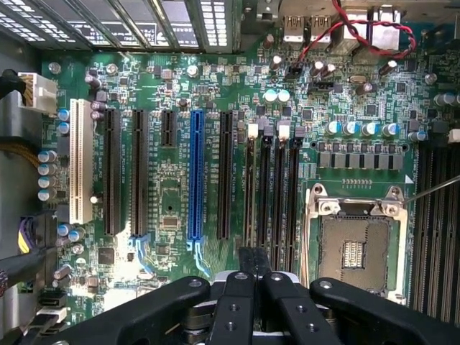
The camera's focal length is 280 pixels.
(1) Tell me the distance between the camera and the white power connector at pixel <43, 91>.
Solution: 183 millimetres
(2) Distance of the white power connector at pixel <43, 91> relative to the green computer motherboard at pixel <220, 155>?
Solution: 123 millimetres
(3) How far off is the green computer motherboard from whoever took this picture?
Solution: 200 millimetres
